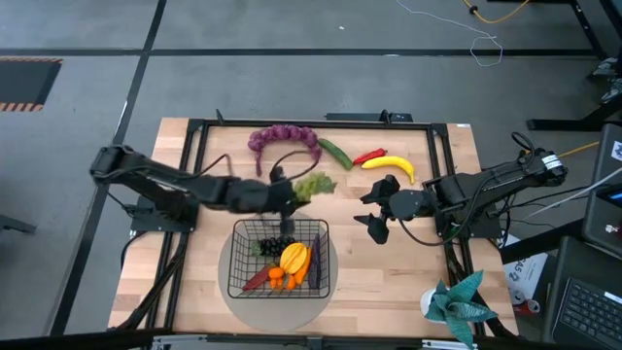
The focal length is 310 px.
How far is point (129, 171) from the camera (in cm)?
65.4
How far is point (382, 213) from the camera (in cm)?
78.0
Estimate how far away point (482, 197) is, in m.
0.857
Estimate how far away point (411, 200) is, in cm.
64.6
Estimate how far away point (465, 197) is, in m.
0.653
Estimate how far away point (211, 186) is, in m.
0.711
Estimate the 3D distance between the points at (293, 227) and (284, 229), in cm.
2.3
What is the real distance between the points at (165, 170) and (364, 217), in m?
0.487
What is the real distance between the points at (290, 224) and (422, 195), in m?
0.309
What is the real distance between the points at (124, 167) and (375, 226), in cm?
56.9
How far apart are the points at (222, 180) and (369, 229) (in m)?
0.366
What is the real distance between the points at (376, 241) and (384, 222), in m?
0.051
